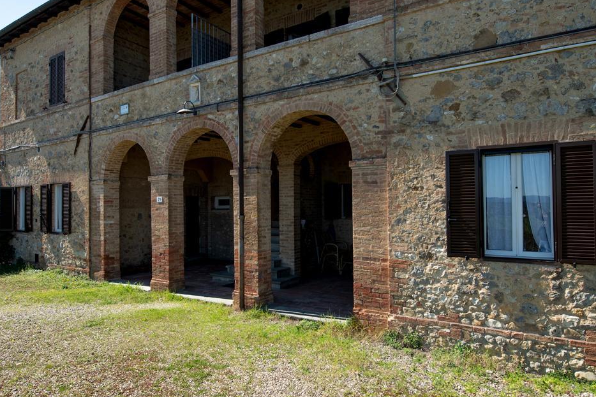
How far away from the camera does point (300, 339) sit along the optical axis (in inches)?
248

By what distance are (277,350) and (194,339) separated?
1383mm

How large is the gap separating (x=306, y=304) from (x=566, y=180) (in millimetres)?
5041

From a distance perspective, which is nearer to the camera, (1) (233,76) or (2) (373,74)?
(2) (373,74)

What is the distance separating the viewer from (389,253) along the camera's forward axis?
616 cm

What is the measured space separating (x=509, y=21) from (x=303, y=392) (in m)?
5.29

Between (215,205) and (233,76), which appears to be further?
(215,205)

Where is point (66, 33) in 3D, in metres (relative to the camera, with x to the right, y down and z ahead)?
(-6.72, -4.78, 11.79)

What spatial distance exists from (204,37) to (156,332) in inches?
275

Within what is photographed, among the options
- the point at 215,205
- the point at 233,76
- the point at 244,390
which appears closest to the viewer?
the point at 244,390

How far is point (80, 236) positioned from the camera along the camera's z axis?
1134 cm

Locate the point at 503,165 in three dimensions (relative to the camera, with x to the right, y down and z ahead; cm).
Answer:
(268, -43, 543)

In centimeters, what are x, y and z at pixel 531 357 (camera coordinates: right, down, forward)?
(287, 197, 512)

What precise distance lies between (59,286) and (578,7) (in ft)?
38.5

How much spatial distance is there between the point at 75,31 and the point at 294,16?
6.26 m

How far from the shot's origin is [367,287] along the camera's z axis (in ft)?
21.0

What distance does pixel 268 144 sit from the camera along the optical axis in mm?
7790

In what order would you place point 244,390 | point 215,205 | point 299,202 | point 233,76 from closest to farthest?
point 244,390
point 233,76
point 299,202
point 215,205

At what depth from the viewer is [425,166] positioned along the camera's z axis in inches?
231

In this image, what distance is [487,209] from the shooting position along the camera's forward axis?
550cm

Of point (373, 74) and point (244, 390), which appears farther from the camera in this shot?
point (373, 74)

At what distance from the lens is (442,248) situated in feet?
18.8

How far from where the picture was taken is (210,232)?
49.4ft
